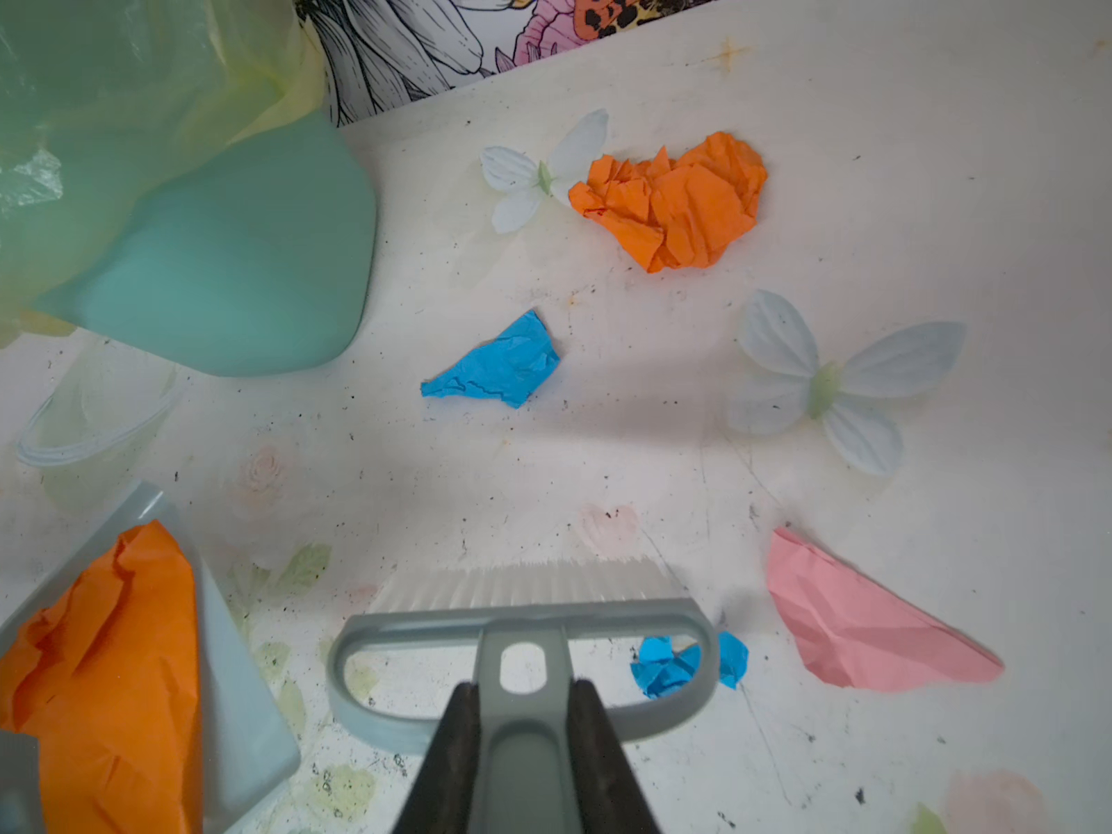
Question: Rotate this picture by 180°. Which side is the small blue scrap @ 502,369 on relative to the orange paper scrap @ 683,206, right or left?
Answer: right

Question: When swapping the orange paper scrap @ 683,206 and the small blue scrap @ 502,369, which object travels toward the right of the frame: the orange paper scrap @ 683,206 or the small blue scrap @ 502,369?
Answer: the small blue scrap

